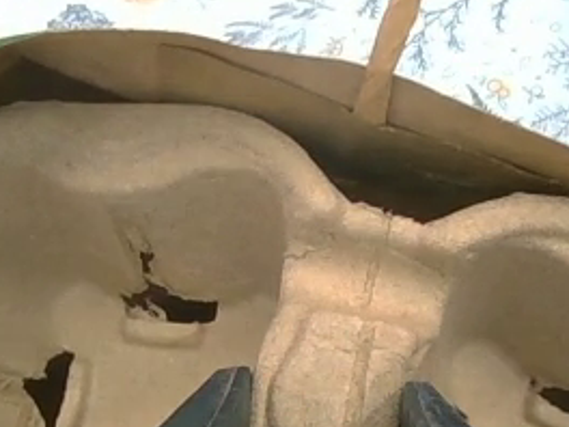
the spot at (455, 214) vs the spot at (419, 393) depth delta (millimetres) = 23
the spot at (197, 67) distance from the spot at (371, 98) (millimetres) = 32
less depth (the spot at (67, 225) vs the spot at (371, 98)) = spot at (371, 98)
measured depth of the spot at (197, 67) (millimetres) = 153
